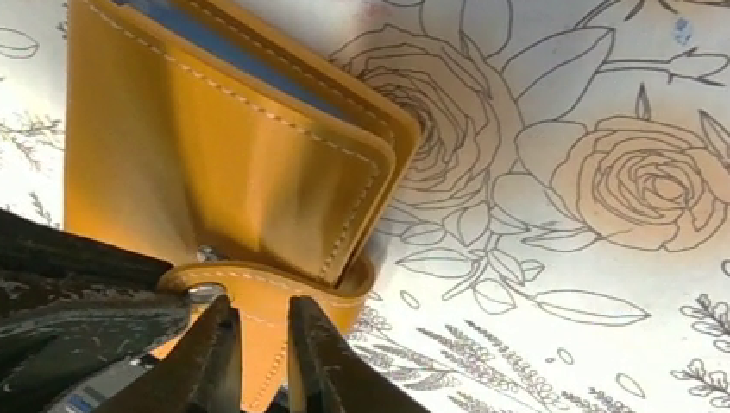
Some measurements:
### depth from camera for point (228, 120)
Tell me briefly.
The camera is separated from point (228, 120) by 13.6 cm.

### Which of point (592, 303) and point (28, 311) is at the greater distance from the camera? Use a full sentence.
Of point (592, 303) and point (28, 311), the more remote from the camera is point (592, 303).

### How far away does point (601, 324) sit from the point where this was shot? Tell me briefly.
Point (601, 324) is at a depth of 15.1 cm.

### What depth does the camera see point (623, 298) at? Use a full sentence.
The distance between the camera and point (623, 298) comes out to 14.4 cm.

